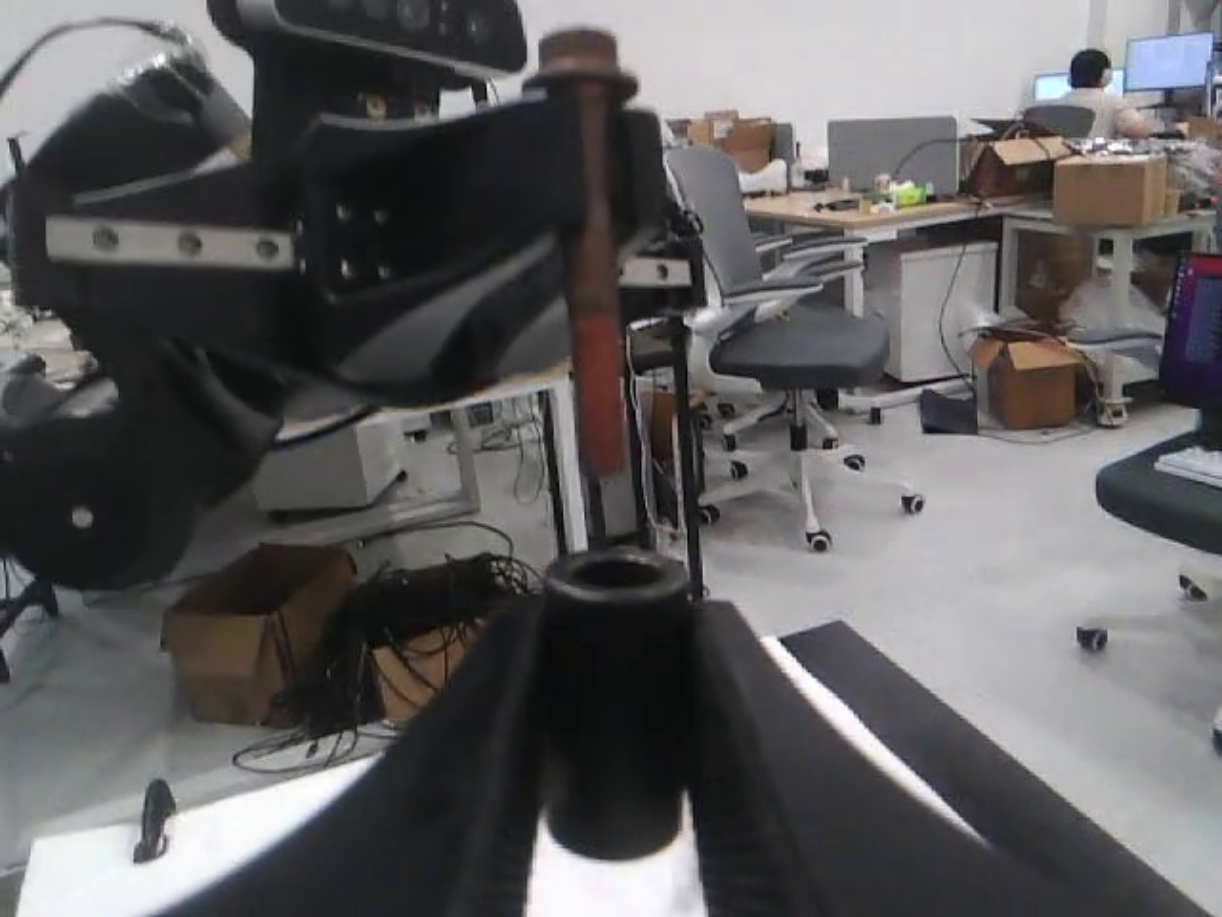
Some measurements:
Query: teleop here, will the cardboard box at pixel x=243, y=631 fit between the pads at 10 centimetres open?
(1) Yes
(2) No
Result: 2
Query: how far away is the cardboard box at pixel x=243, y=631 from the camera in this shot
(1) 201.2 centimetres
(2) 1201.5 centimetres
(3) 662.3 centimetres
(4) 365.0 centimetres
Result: 1
